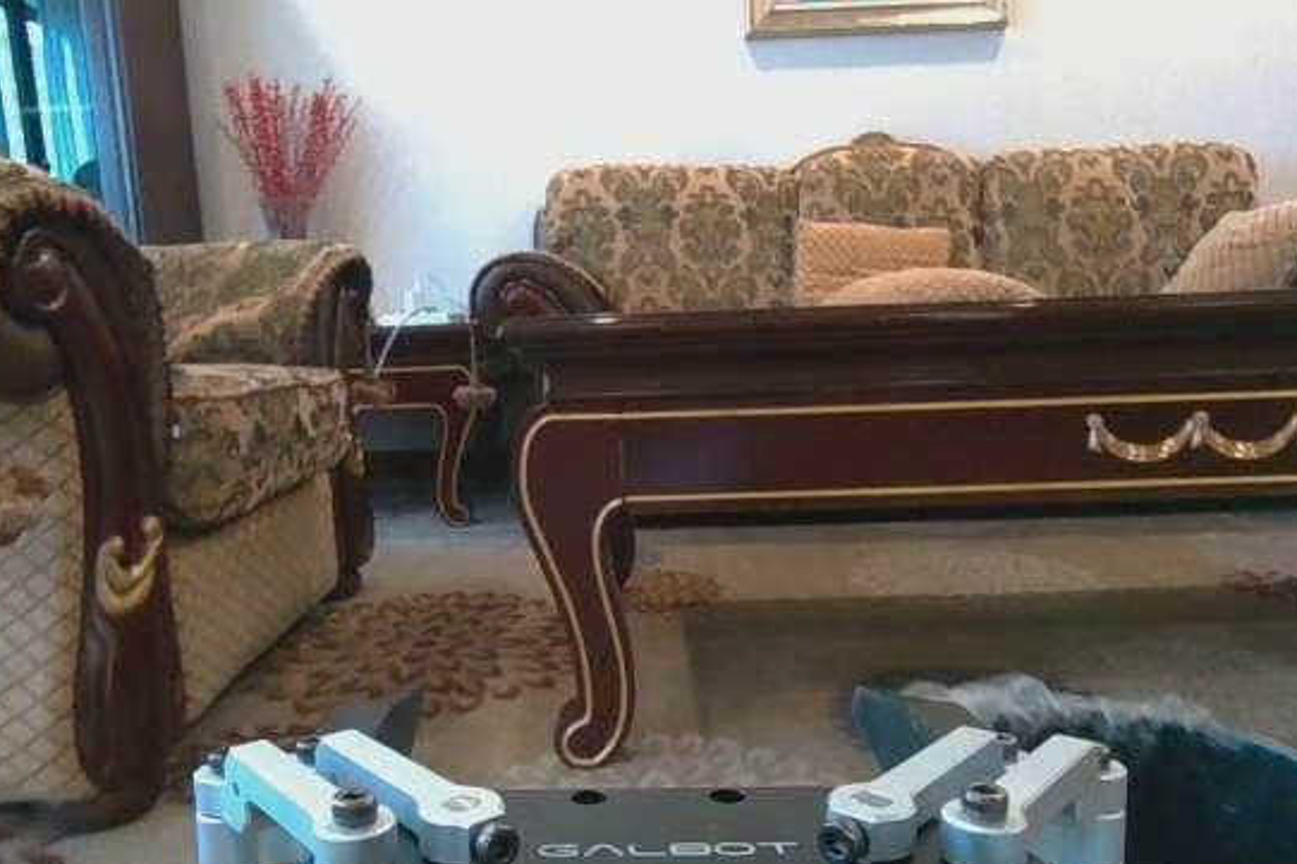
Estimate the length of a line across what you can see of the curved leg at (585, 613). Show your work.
True size ≈ 39.8 cm
Edges: (562, 422), (604, 761)
Apparent size = sqrt((604 - 562)^2 + (761 - 422)^2) = 342 px
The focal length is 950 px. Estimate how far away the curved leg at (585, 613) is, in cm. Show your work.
Depth = focal length * true size / apparent size = 950 * 39.8 / 342 = 110.6 cm
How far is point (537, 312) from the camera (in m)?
2.199
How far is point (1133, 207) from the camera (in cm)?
266.0
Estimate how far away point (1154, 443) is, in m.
1.003
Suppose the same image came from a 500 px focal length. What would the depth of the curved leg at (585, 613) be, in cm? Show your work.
Depth = focal length * true size / apparent size = 500 * 39.8 / 342 = 58.2 cm
